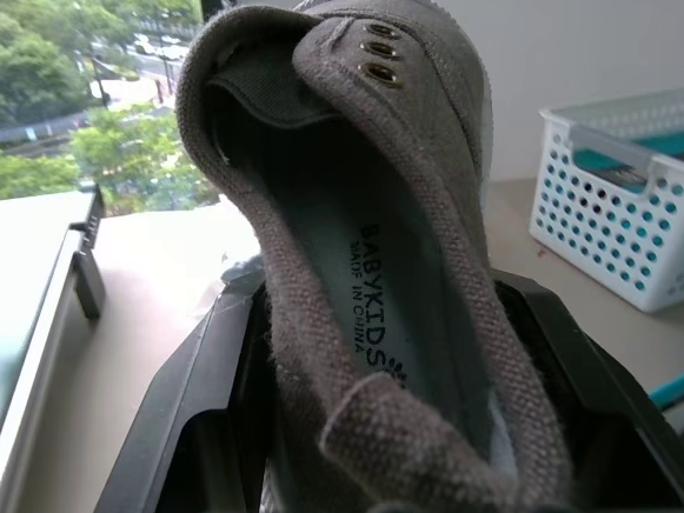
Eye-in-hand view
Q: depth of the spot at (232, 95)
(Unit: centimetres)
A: It's roughly 7.8 cm from the lens.
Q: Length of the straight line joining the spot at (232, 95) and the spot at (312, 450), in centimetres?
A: Approximately 5.8 cm.
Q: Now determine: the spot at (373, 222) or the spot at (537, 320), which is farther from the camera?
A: The spot at (373, 222) is deeper.
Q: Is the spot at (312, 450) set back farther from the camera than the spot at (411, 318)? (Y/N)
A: N.
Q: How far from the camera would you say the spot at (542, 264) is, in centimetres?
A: I'd say 45.5 cm.
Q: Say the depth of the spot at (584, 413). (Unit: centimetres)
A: Looks like 6.1 cm.
